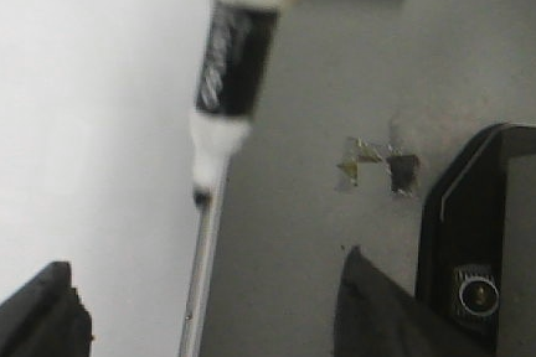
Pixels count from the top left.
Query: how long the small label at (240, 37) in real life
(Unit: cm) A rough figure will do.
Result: 2 centimetres
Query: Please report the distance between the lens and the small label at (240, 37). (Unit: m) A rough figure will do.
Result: 0.13 metres
